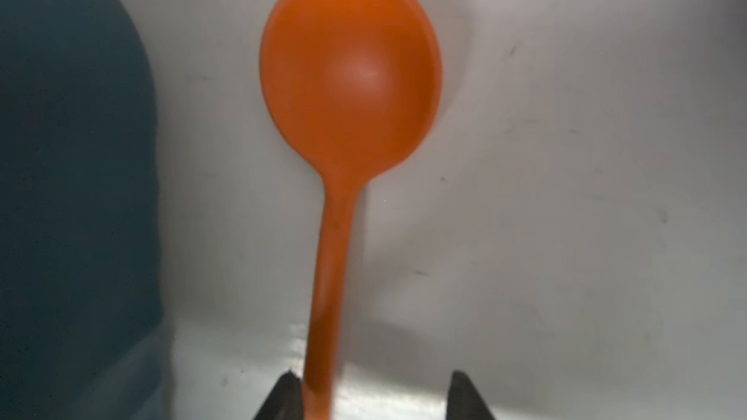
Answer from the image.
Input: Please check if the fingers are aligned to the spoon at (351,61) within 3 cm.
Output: nope
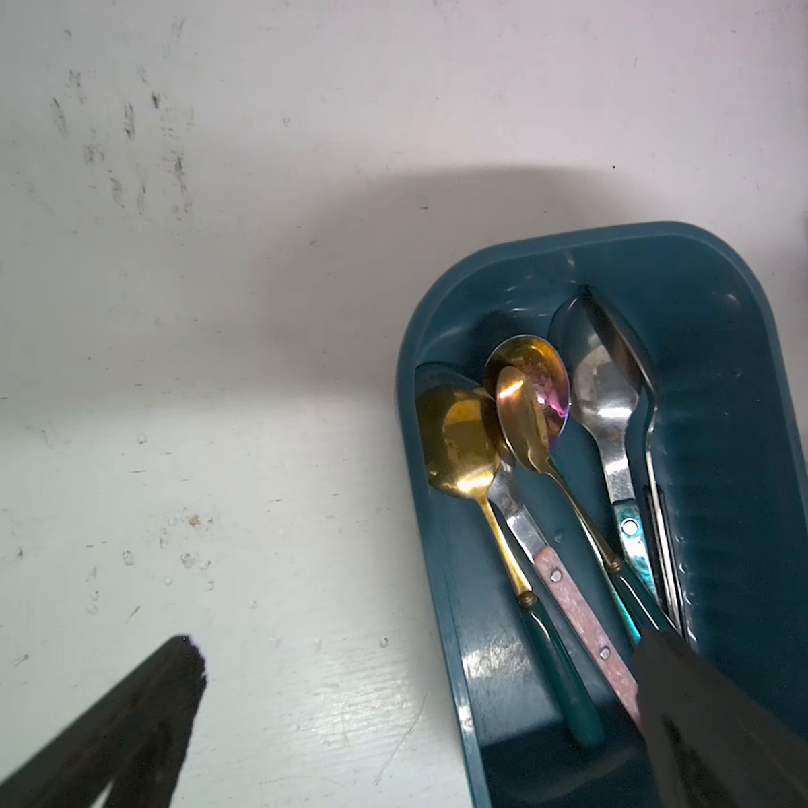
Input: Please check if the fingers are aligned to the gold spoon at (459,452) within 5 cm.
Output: yep
